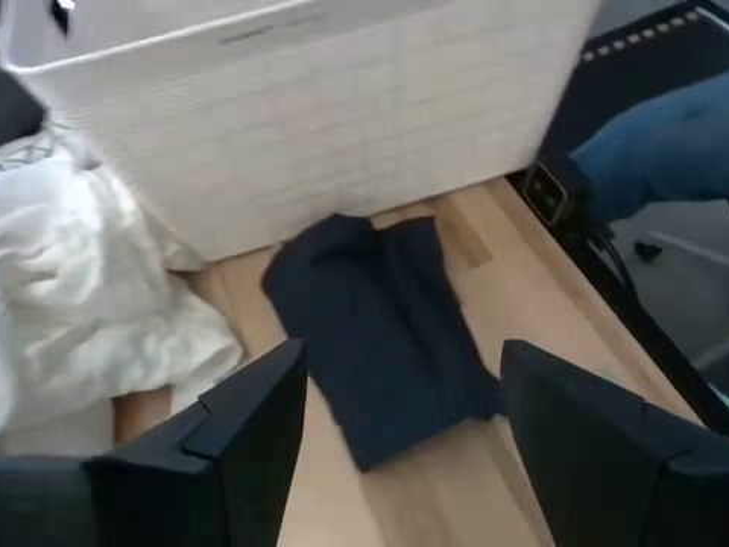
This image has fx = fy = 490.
Query: From this vantage point, how far off is the spot at pixel (143, 514)? Tell me briefly.
Result: It's roughly 1.6 inches from the lens.
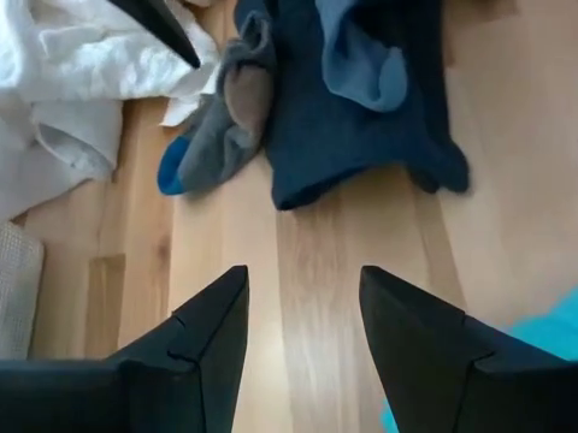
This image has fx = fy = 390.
Query: From this vantage point, how far off is the spot at pixel (278, 58)? Tell me briefly.
Result: It's roughly 9.8 inches from the lens.
